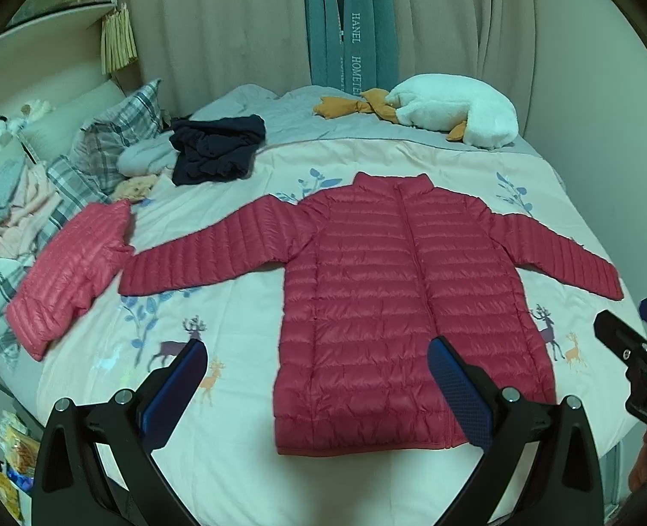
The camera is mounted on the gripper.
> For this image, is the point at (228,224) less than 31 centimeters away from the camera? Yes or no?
no
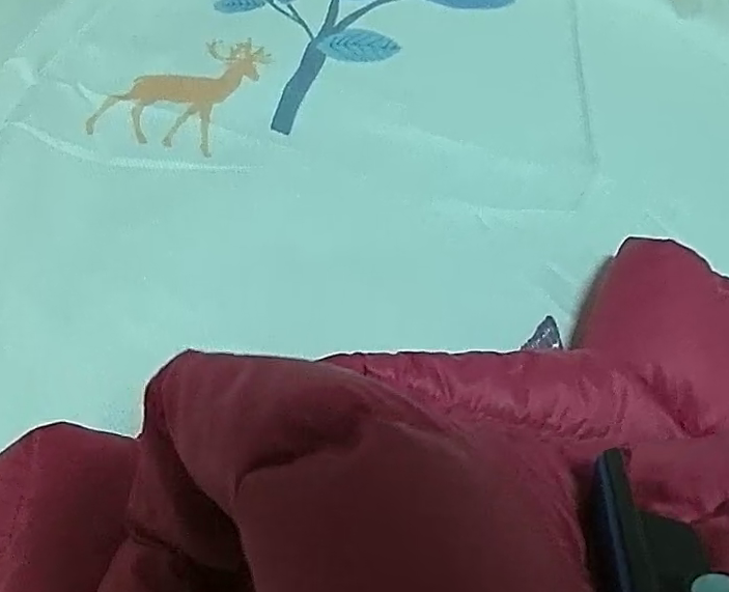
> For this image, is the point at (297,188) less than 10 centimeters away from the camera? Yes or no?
no
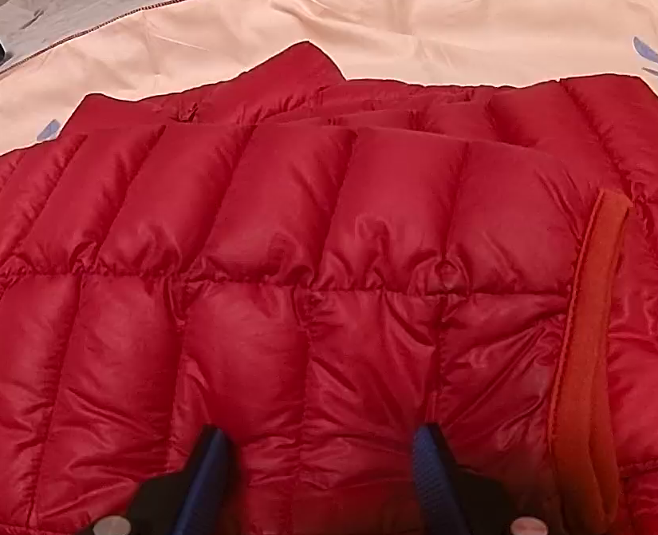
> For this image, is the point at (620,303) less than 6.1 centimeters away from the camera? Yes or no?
no
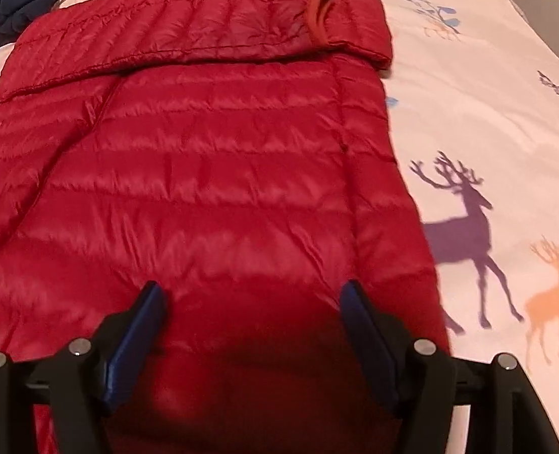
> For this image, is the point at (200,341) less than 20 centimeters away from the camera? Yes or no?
yes
